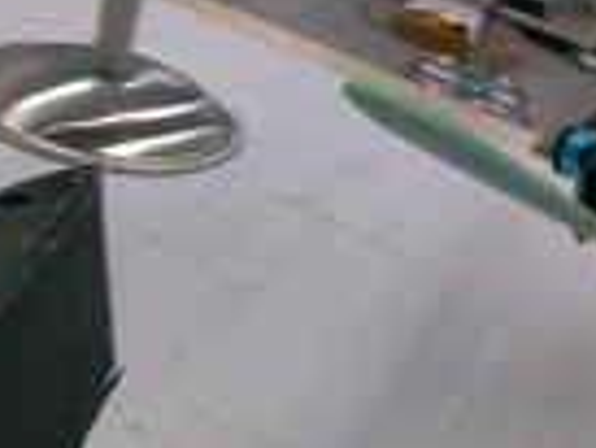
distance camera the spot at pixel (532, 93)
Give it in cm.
approx. 285.2 centimetres
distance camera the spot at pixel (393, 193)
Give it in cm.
approx. 48.4 centimetres
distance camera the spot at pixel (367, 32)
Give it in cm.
approx. 297.3 centimetres
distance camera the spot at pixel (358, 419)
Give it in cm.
approx. 31.8 centimetres
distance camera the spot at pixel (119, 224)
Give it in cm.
approx. 38.6 centimetres
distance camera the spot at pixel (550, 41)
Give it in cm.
approx. 355.7 centimetres
